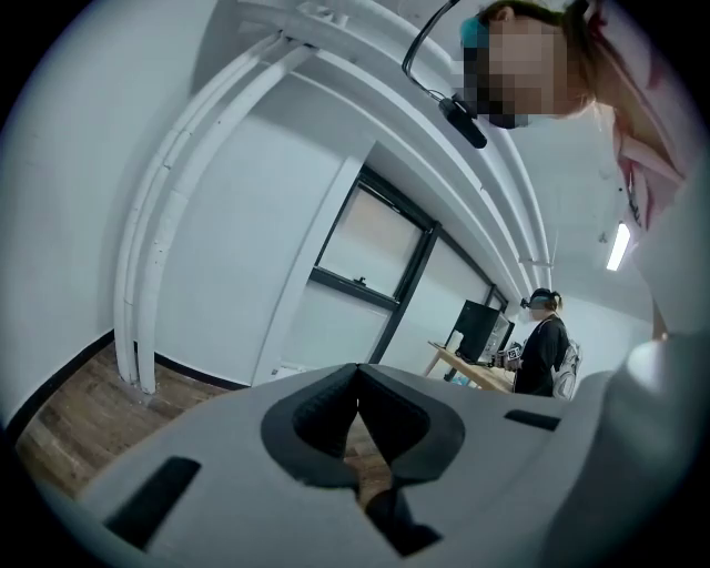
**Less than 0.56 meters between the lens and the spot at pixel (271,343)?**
nope

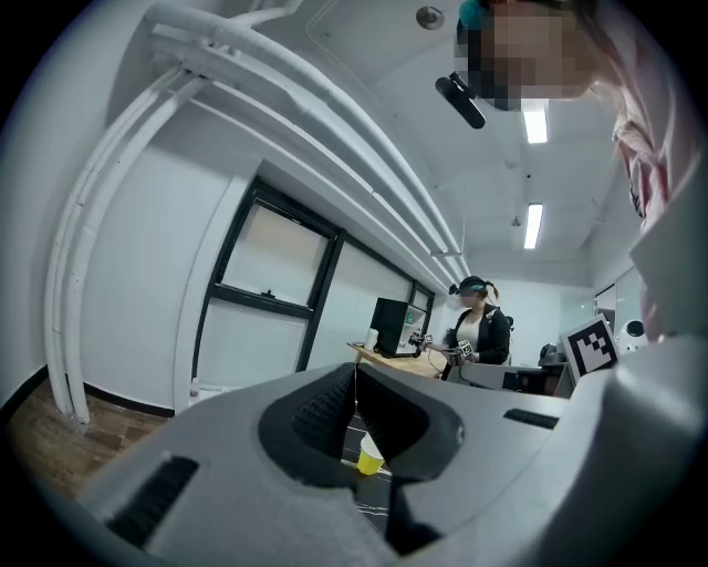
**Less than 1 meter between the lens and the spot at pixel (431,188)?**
nope

